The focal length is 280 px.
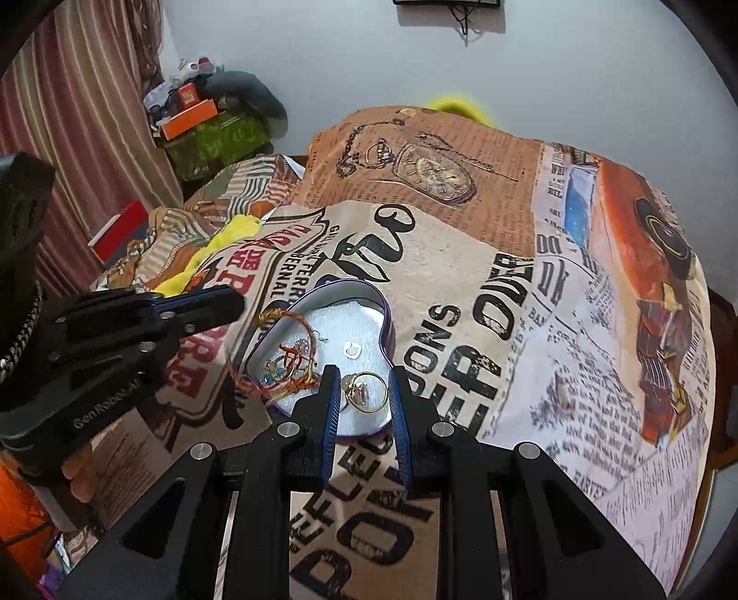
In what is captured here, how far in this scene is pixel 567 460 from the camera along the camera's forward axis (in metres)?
0.118

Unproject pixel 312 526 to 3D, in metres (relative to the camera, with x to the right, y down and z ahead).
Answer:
(-0.027, 0.127, 0.126)

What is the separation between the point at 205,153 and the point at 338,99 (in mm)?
708

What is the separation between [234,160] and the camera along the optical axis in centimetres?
125.5

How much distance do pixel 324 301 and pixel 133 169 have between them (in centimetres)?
173.8

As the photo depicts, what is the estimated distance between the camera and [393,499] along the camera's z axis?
13.5 centimetres

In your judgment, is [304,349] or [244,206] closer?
[304,349]

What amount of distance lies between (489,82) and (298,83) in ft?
2.996

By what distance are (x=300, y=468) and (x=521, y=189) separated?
0.496m

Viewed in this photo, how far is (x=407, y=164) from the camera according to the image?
383 millimetres

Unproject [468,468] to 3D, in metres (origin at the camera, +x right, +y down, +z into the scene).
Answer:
(0.028, 0.042, 0.061)

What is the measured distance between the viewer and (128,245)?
2.222 ft

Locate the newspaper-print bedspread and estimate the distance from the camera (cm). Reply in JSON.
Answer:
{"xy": [461, 286], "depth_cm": 22.1}

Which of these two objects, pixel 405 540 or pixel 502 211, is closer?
pixel 405 540

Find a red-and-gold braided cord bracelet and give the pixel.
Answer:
(295, 356)

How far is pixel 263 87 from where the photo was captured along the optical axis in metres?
1.060

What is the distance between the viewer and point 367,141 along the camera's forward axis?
0.400m

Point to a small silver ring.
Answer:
[353, 350]

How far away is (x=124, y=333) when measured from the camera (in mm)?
91

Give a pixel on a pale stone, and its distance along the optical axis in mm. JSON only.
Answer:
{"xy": [348, 381], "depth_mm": 168}

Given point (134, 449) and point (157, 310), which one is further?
point (134, 449)
